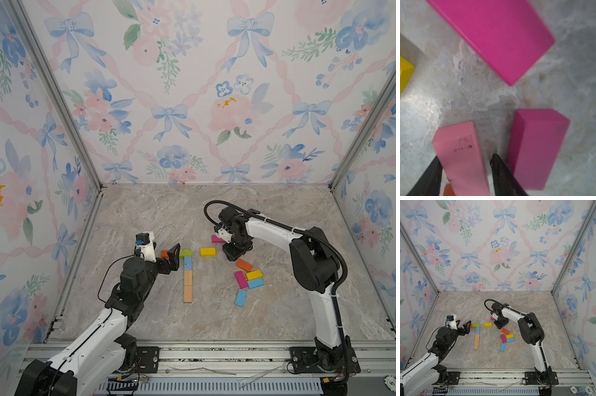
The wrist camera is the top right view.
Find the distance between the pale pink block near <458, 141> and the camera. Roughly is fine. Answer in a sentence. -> The range from the camera to the pale pink block near <458, 141> is 66 mm.
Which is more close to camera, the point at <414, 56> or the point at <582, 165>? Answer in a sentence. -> Of the point at <582, 165> and the point at <414, 56>, the one nearer the lens is the point at <414, 56>.
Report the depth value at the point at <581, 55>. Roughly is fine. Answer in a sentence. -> The point at <581, 55> appears at a camera distance of 86 mm.
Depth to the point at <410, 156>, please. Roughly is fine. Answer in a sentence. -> From where the picture was taken, the point at <410, 156> is about 81 mm away.
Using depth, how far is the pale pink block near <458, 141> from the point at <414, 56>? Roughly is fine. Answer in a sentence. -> Going straight from the pale pink block near <458, 141> to the point at <414, 56> covers 56 mm.
